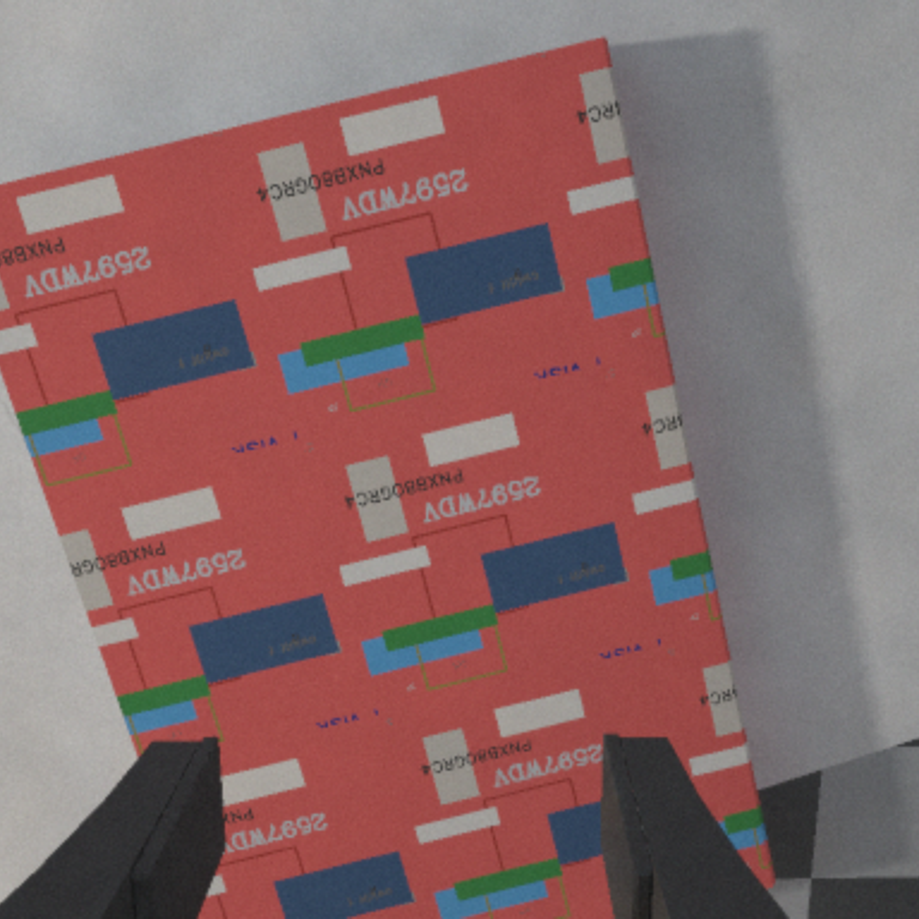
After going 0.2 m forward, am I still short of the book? no
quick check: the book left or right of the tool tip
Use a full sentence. To reach the book, the hand has to go left.
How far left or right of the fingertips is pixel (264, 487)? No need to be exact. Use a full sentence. With respect to the gripper tips, the lateral displacement of pixel (264, 487) is 0.04 m to the left.
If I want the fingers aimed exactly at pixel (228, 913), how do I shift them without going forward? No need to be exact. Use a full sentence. In the plane perpendicular to the gripper's axis, the tool must move to align with pixel (228, 913) by 0.05 m to the left and 0.09 m down.
